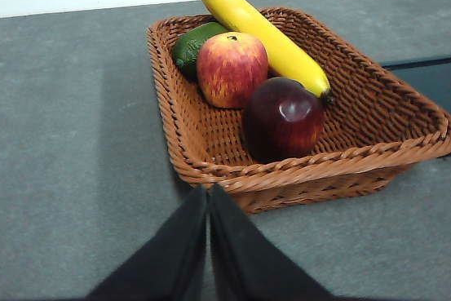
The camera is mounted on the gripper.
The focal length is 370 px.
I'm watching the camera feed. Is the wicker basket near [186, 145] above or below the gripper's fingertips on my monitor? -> above
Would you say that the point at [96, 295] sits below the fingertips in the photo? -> yes
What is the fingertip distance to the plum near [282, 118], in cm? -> 15.3
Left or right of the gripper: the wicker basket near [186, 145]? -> left
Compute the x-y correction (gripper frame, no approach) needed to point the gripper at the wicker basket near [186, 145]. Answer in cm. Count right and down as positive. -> [-1.5, +3.7]
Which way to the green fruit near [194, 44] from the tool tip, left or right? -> left
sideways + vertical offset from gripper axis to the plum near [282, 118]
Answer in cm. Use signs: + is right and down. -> [+5.2, +3.1]
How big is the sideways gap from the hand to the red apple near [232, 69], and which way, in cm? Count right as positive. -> +2.0
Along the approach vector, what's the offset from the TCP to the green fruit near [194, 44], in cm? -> 28.4
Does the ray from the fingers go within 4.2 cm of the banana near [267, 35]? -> no
